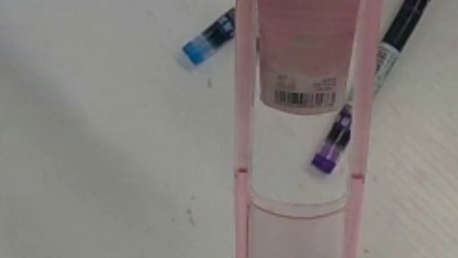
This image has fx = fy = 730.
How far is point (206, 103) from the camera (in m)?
0.308
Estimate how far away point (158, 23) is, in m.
0.310
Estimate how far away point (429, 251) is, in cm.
30.1
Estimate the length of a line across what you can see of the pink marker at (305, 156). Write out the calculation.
True span ≈ 2.5 cm
Opposite edges: (236, 155), (365, 158)
Span in the image = sqrt((365 - 236)^2 + (158 - 155)^2) = 129 px
